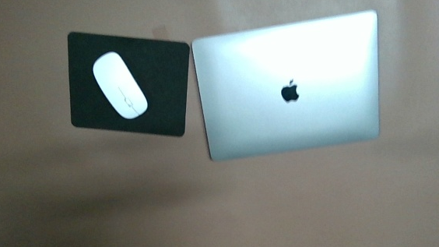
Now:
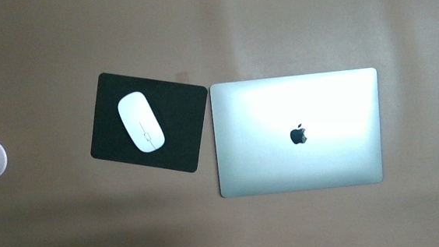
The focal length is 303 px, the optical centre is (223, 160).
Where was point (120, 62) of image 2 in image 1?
[89, 19]
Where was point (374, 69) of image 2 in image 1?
[374, 12]
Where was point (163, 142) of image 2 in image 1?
[146, 107]
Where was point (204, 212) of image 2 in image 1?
[195, 176]
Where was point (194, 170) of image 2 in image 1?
[182, 134]
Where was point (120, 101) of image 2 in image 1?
[94, 64]
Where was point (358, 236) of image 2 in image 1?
[352, 192]
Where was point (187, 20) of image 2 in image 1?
out of view
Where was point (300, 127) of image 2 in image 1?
[291, 83]
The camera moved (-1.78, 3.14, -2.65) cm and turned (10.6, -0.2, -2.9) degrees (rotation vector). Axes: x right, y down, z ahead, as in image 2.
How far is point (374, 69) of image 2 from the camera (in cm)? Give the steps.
Match in image 1: (374, 12)
Lens distortion: small
Corrected for the turn = (374, 12) rotated by (-10.6, 0.2, 2.9) degrees = (371, 83)
Shift in y = 83 - 69 = 14 px
Pixels from centre = 83 - 160 = -77 px
Depth = (focal length × move down - pixels from centre × move ahead) / shift = (303 × 3.14 - (-77) × (-2.65)) / 14 = (951.42 - 204.05) / 14 = 747.37 / 14 = 53.4 cm
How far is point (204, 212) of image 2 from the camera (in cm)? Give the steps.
Match in image 1: (195, 176)
Lens distortion: small
Corrected for the turn = (195, 176) rotated by (-10.6, 0.2, 2.9) degrees = (193, 232)
Shift in y = 232 - 212 = 20 px
Pixels from centre = 232 - 160 = 72 px
Depth = (focal length × move down - pixels from centre × move ahead) / shift = (303 × 3.14 - 72 × (-2.65)) / 20 = (951.42 - (-190.8)) / 20 = 1142.22 / 20 = 57.1 cm
